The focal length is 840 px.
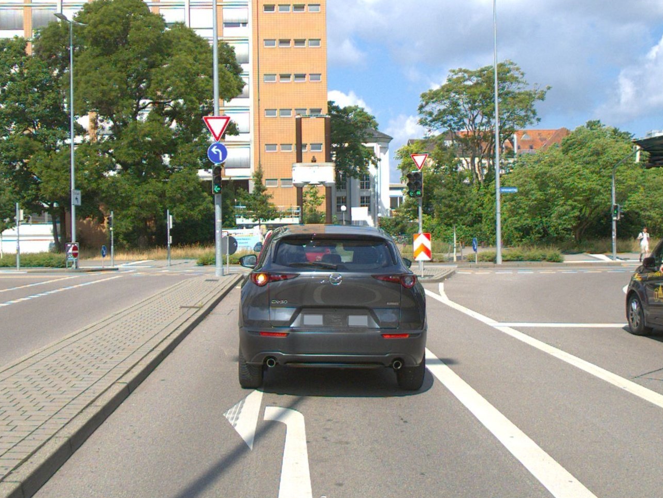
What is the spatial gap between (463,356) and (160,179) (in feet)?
182

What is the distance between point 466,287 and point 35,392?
16.4 metres

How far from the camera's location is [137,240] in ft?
222

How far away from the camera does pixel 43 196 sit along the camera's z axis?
6180 cm

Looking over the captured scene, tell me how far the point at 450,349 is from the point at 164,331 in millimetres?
3848

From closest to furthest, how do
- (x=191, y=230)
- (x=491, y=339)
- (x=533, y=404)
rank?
1. (x=533, y=404)
2. (x=491, y=339)
3. (x=191, y=230)

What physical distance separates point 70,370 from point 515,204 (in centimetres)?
5172

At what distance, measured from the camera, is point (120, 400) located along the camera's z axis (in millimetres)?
7072

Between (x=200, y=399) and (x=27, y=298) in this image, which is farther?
(x=27, y=298)

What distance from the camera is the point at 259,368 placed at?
297 inches

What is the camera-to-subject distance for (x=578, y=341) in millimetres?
11834

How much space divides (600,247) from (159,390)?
174 ft

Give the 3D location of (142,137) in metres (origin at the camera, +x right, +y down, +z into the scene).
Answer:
(-13.91, -7.83, 60.89)

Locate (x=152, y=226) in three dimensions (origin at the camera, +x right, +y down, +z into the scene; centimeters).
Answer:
(-1658, -194, 7668)

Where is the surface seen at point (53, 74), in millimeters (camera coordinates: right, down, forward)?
(-20756, -12327, 61345)

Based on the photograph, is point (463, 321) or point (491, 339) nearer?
point (491, 339)

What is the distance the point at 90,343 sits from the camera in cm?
1010

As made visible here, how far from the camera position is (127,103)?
201 feet

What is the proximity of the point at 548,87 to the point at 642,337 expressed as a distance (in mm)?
70793

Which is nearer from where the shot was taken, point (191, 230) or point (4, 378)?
point (4, 378)

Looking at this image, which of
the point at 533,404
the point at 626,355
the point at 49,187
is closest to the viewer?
the point at 533,404

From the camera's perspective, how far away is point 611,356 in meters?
10.4

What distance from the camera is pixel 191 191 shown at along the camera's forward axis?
64.9 metres
